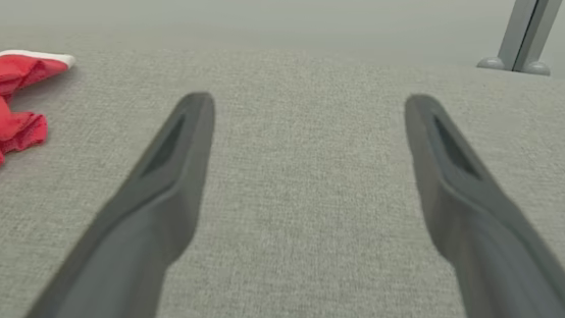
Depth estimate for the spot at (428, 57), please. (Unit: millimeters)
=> around 723 millimeters
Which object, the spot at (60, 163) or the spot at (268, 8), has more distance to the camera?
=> the spot at (268, 8)
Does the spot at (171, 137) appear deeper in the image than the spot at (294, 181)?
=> no
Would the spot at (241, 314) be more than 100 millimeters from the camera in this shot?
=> yes
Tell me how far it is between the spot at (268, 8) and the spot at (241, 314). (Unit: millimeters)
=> around 562 millimeters
